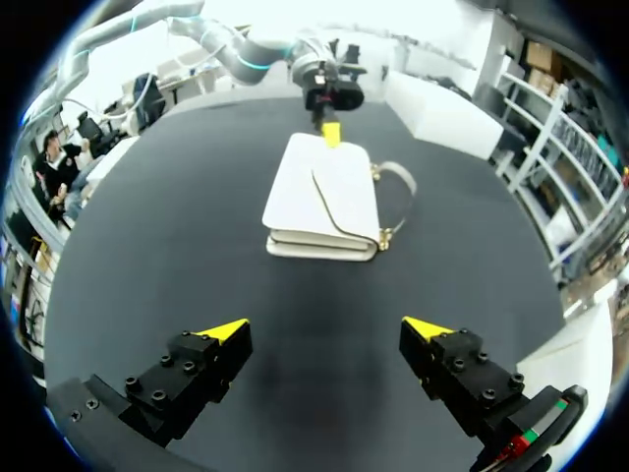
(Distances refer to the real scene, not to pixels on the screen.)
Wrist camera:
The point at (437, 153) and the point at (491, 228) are 25.3 centimeters apart.
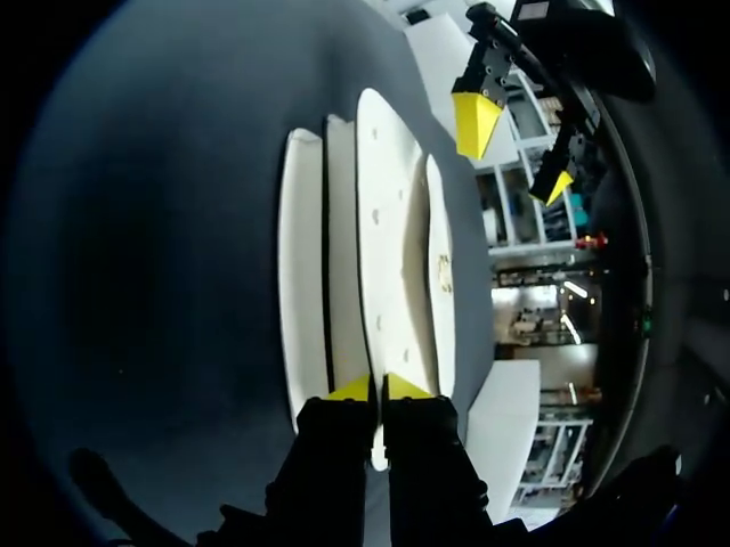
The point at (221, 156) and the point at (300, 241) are 6.8 centimeters apart.
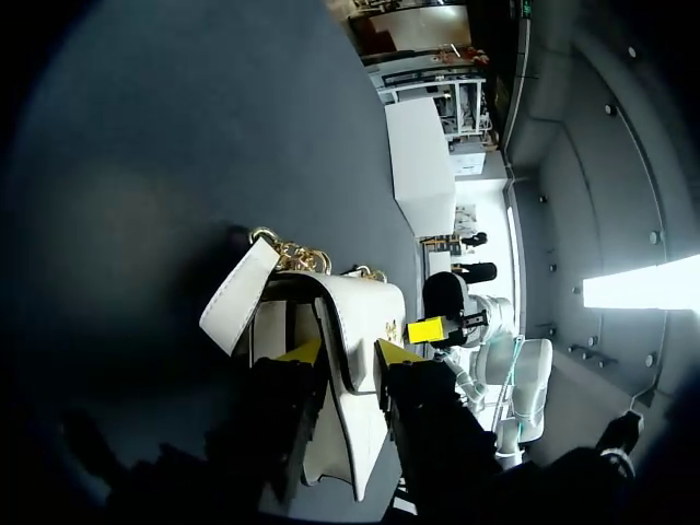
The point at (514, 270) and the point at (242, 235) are 534.4 centimeters apart.
